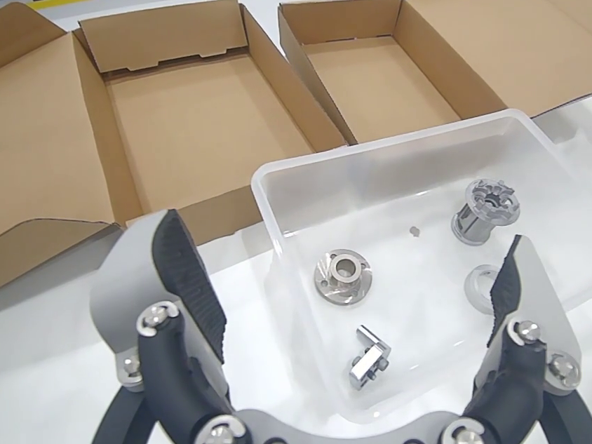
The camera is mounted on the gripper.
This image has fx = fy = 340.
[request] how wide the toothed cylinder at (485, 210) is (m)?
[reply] 0.049 m
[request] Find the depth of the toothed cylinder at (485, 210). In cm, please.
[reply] 33.6 cm
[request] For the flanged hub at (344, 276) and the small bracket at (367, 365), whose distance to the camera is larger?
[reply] The flanged hub
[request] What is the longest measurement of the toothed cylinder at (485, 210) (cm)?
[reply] 7.5 cm
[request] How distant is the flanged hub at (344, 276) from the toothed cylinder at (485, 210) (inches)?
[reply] 6.2 in
